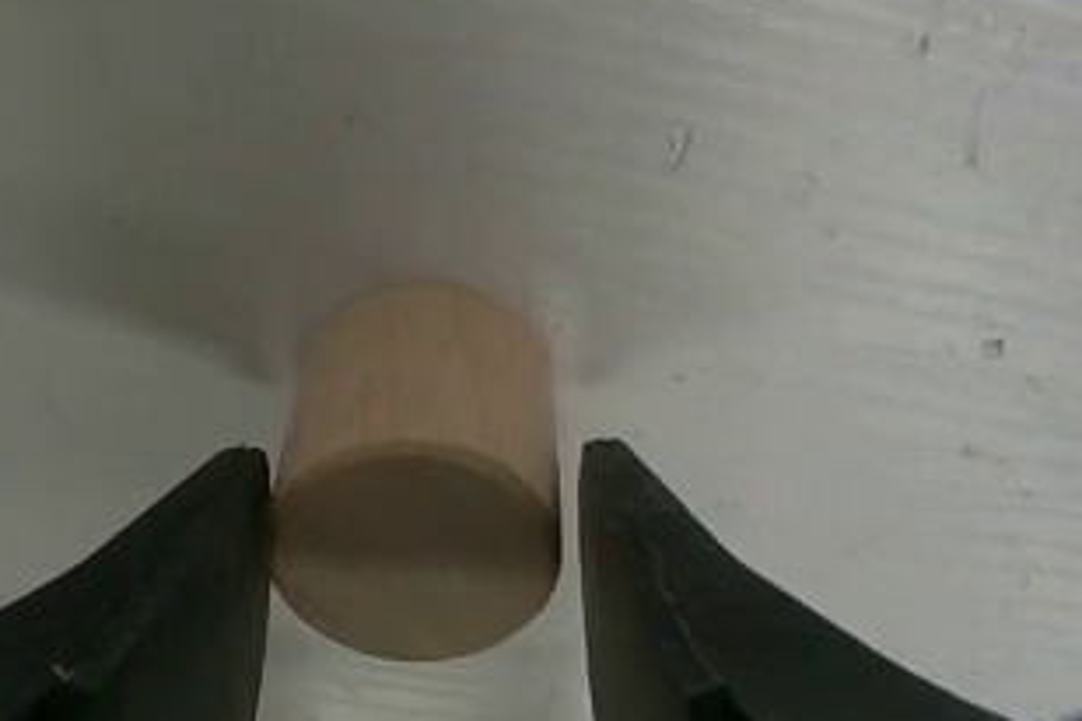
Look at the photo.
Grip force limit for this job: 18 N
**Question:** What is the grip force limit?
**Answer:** The grip force limit is 18 N.

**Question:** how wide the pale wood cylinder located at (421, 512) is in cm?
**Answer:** Approx. 2.8 cm.

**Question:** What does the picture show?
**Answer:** The picture shows a wooden cylinder between two dark gripper fingers on a scuffed, whitish surface.

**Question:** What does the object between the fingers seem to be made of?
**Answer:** It seems to be made of wood.

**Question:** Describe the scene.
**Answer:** A plain, light brown cylinder stands on a whitish surface with small marks and dents. Two dark gripper fingers reach in from the bottom, one on each side of it. Soft shadows fall on the surface behind the cylinder.

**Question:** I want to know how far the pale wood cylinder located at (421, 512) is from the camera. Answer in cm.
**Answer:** Approx. 13.4 cm.

